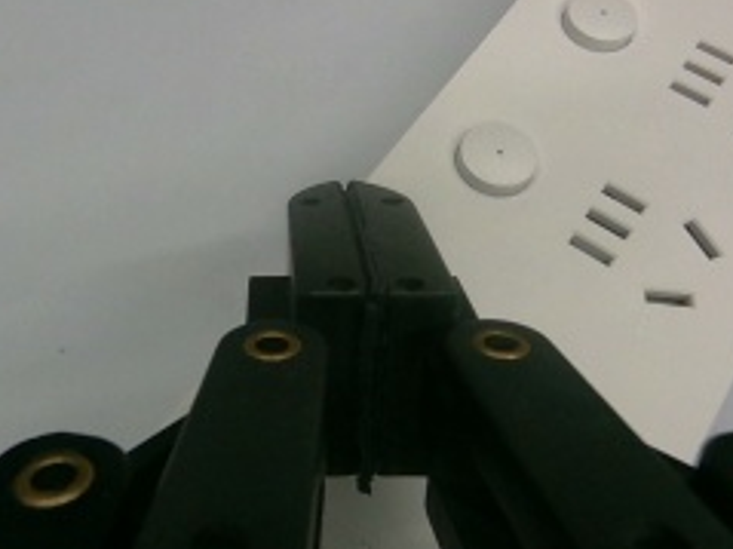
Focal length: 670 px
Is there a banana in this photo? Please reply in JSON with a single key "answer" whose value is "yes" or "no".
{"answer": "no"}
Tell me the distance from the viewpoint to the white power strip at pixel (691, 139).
Roughly 13.9 cm
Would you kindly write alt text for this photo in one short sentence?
A black robotic gripper over a pale surface, with a white panel of slots and round buttons to the right.
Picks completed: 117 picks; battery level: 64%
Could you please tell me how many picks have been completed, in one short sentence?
117 picks have been completed.
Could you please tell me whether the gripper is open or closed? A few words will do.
It is closed.
